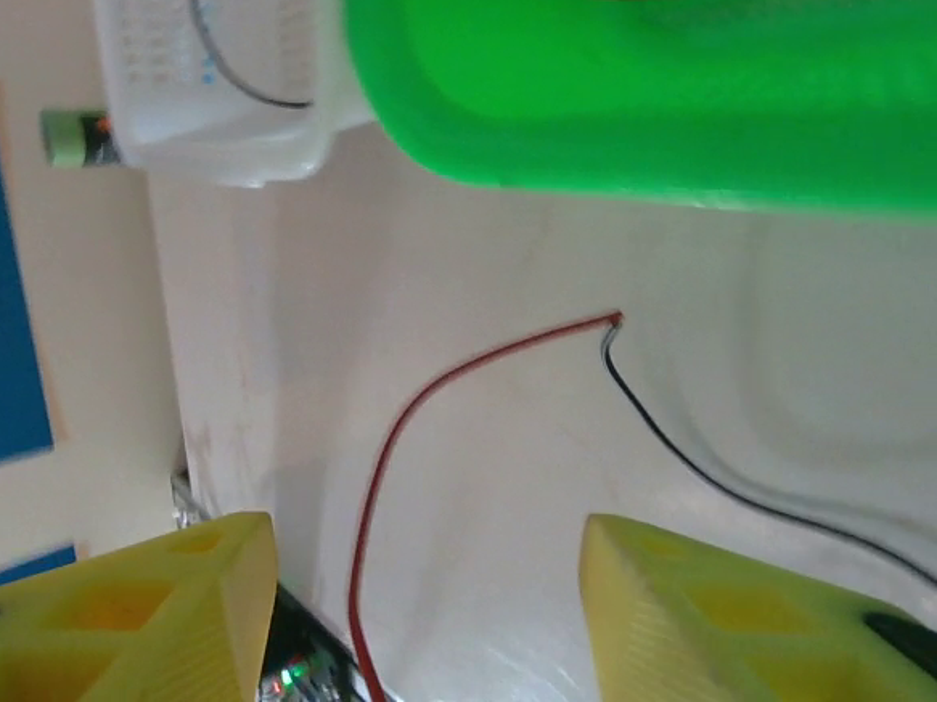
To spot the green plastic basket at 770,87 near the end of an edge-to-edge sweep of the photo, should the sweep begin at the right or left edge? left
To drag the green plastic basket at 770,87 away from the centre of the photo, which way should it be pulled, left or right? right
